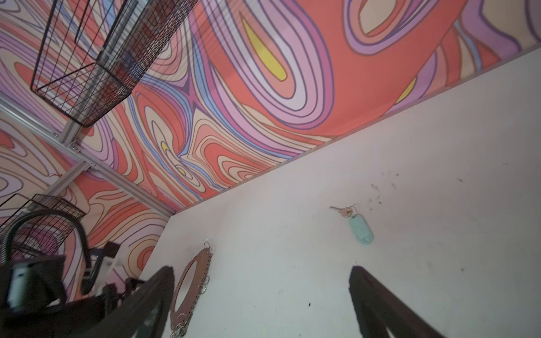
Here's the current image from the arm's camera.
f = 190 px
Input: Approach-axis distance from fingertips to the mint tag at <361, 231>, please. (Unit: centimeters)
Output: Roughly 15.7 cm
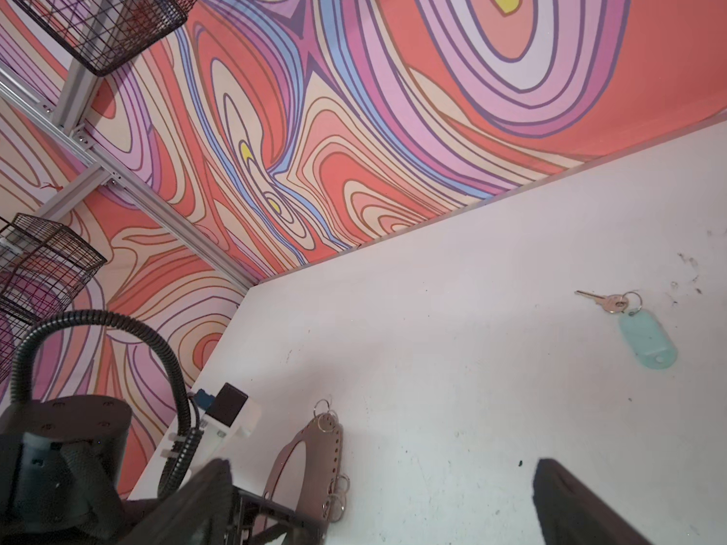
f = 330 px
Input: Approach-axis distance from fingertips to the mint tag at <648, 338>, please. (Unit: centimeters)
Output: Roughly 14.2 cm
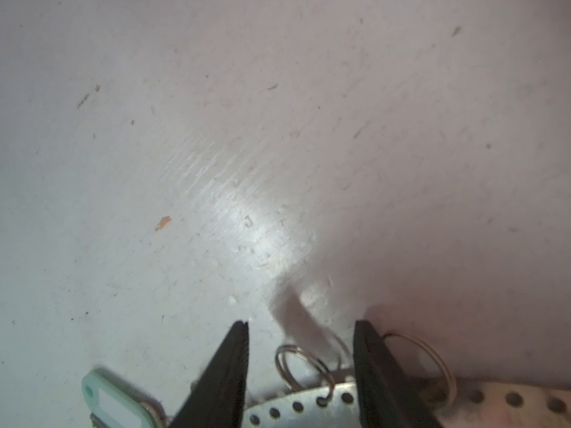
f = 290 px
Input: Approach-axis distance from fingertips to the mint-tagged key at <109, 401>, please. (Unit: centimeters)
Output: Roughly 1.9 cm
